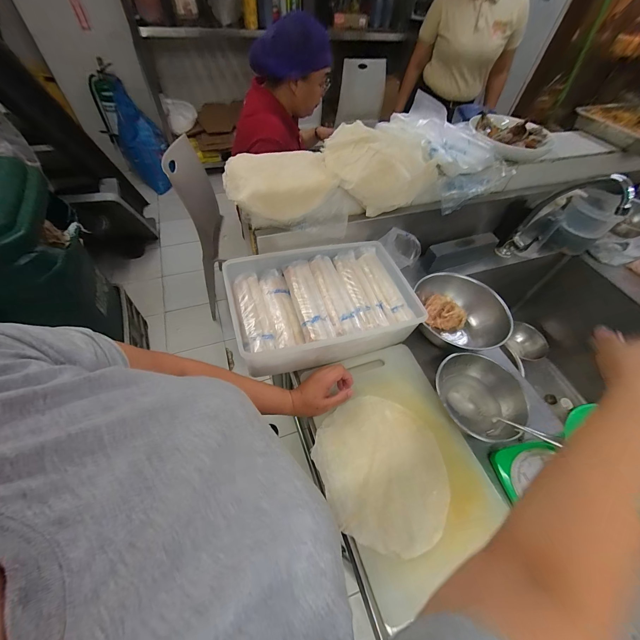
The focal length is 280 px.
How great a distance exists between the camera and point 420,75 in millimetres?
1637

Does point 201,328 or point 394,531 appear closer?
point 394,531

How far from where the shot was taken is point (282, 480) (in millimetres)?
239

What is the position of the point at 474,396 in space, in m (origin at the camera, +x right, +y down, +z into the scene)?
(0.313, 0.155, 0.564)

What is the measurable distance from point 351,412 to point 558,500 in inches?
13.35

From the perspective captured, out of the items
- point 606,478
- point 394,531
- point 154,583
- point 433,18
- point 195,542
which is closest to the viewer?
point 154,583

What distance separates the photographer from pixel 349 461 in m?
0.487

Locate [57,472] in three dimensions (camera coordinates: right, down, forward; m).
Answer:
(-0.146, 0.084, 0.154)

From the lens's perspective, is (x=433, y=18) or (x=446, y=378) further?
(x=433, y=18)

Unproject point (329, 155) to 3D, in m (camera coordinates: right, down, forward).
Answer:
(0.021, -0.362, 0.610)

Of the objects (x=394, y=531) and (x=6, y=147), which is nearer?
(x=394, y=531)

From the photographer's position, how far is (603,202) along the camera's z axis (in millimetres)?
836

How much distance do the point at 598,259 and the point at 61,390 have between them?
1.346 metres

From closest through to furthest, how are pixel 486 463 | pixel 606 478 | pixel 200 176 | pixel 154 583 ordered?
pixel 154 583 < pixel 606 478 < pixel 486 463 < pixel 200 176

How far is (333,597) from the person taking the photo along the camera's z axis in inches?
7.51

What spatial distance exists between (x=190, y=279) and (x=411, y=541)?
6.617 feet

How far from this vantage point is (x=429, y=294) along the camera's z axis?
72.1 cm

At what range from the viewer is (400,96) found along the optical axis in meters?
1.740

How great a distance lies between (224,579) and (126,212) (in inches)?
79.68

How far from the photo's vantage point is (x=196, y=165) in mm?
1227

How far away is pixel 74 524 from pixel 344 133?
2.464 ft

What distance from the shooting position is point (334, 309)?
1.909 feet

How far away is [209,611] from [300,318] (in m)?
0.453
